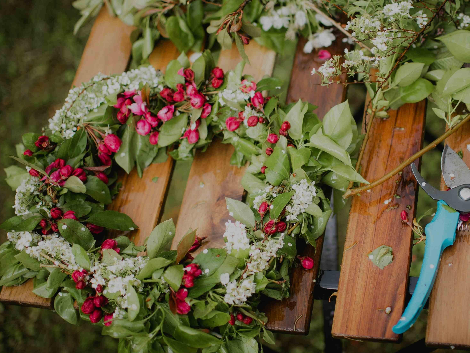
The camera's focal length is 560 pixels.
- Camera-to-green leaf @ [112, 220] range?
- around 0.586m
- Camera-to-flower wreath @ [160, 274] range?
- around 0.519m
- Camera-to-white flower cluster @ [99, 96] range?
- around 0.615m
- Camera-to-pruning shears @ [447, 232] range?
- around 0.522m
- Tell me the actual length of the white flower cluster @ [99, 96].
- around 0.132m
